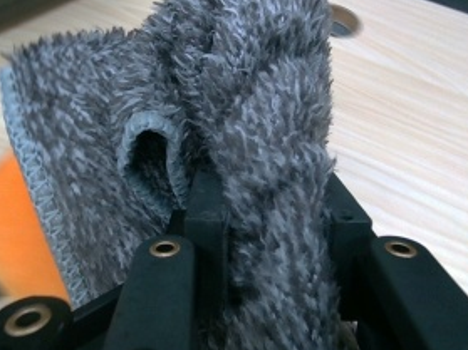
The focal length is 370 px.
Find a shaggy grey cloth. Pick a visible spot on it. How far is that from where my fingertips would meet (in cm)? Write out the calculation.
Where the fingertips would meet: pixel (259, 188), depth ≈ 11.2 cm
Shaggy grey cloth: pixel (193, 91), depth ≈ 9.0 cm
Forward = object depth - fingertip depth = 9.0 - 11.2 = -2.2 cm
Right of the fingertips ≈ -1.8 cm
Down from the fingertips ≈ -2.5 cm
Straight-line distance = √(forward² + right² + down²) = √((-2.2)² + (-1.8)² + (-2.5)²) = 3.8 cm
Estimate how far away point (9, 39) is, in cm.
28.9
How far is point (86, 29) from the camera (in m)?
0.301
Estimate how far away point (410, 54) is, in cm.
32.0
